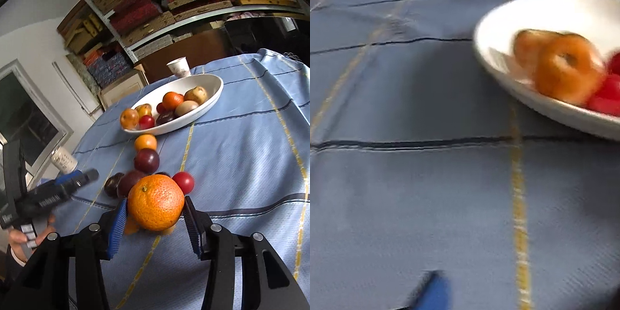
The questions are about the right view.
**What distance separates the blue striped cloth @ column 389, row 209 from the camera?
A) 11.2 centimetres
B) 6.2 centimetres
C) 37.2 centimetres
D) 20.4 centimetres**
D

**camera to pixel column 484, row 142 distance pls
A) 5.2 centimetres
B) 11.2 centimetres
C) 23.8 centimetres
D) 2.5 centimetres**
C

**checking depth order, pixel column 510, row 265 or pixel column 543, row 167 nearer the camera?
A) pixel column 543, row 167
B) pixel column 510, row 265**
B

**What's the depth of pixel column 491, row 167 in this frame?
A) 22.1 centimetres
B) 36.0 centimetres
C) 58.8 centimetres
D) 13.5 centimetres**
A

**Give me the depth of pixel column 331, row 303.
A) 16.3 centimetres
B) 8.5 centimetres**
A

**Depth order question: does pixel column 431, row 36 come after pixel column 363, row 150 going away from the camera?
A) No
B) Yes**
B

